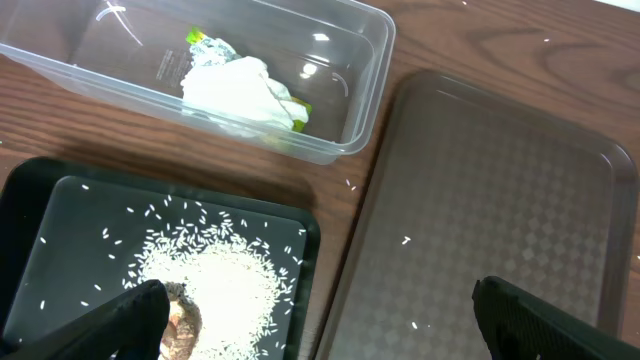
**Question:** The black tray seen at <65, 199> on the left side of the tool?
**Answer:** yes

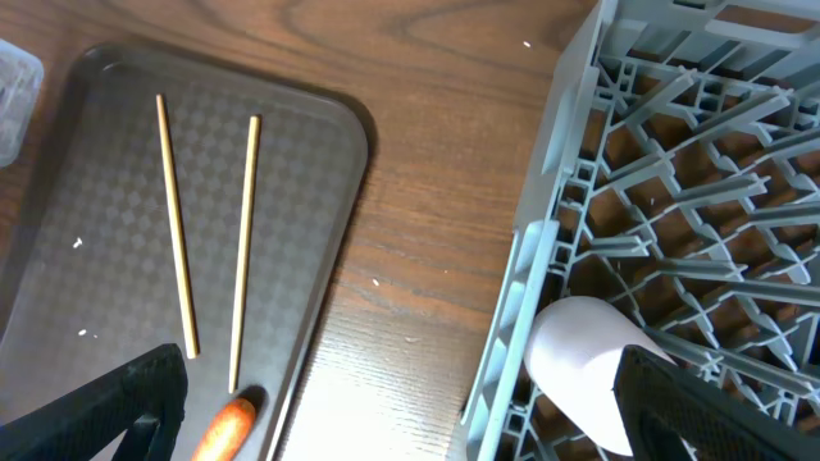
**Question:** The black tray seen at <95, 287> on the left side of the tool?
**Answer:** yes

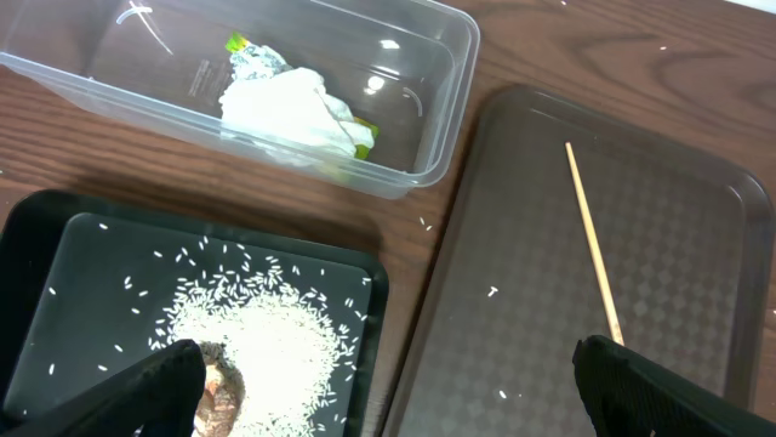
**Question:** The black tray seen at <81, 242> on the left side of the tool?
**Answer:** yes

